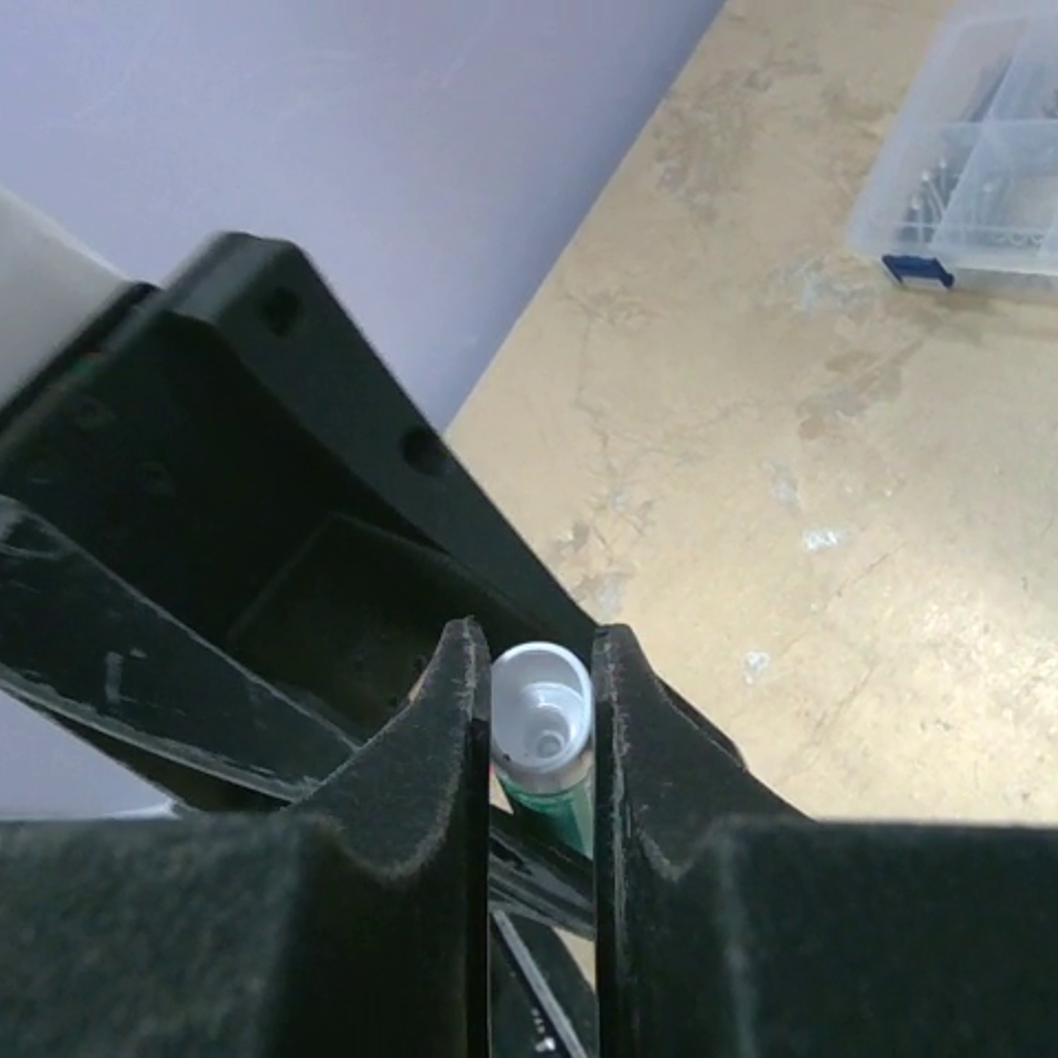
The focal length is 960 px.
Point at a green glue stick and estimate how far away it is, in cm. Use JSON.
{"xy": [543, 684], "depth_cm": 13.0}
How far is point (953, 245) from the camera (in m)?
0.427
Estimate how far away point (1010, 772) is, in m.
0.381
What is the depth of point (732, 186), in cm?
59.6
